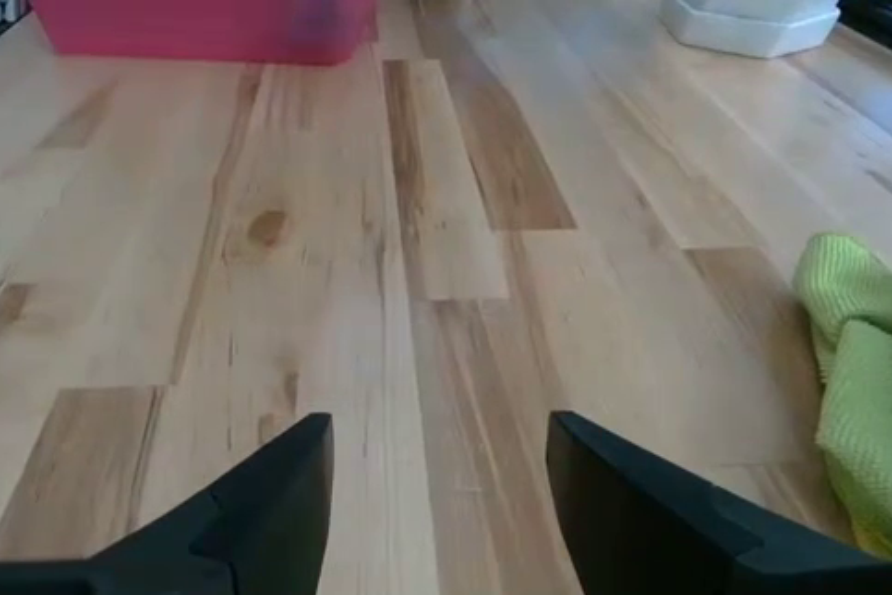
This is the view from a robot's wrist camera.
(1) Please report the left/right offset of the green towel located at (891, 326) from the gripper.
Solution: right by 166 mm
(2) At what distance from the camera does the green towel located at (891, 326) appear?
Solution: 208 mm
